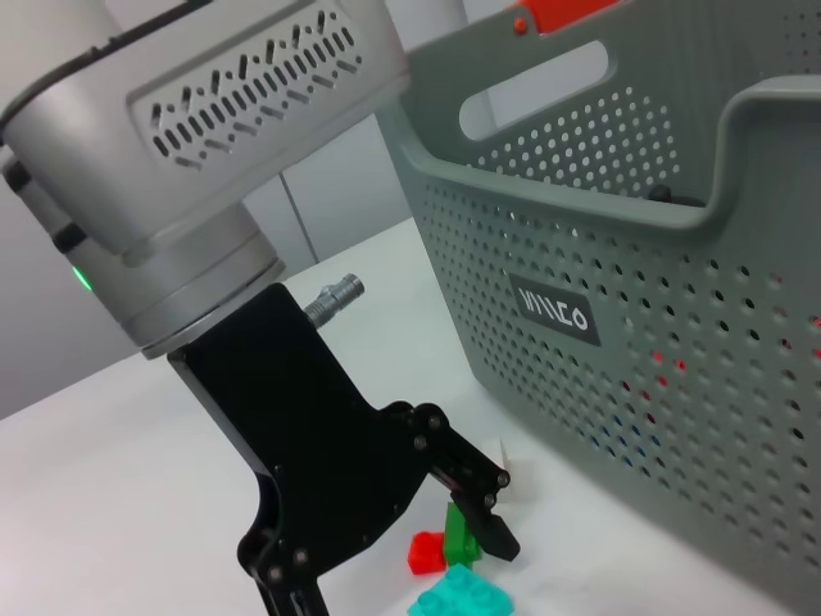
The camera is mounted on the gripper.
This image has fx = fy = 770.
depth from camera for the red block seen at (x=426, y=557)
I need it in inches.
around 13.6 inches
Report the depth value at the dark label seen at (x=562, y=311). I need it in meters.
around 0.300 meters
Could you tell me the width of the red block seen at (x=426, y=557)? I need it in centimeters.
around 1.6 centimeters
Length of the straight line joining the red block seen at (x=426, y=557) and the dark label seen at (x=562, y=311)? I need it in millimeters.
around 129 millimeters
